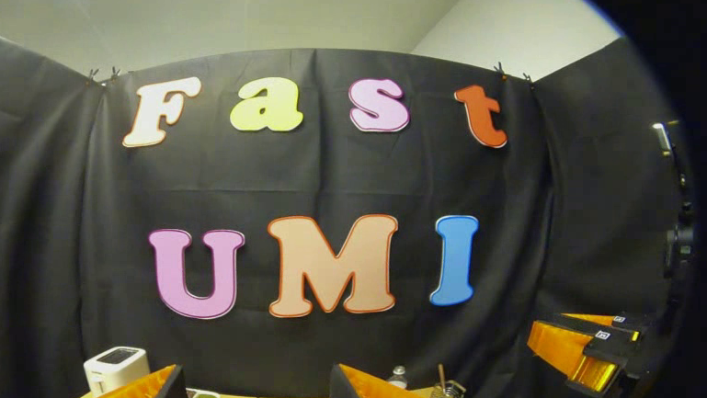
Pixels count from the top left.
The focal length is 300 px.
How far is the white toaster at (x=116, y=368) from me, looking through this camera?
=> about 44.3cm
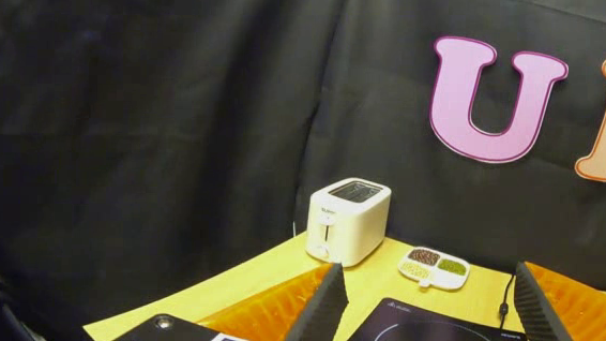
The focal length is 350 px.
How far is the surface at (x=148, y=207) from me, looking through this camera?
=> about 73.9cm
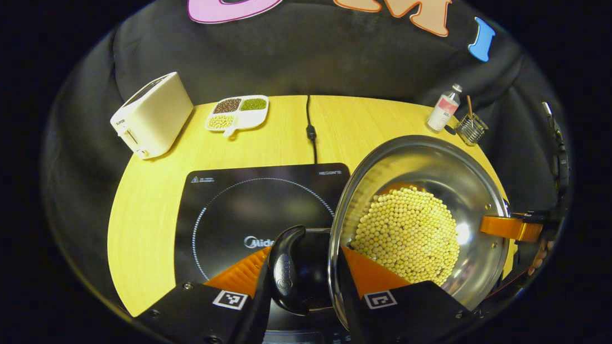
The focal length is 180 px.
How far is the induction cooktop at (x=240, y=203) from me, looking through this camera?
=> about 22.1cm
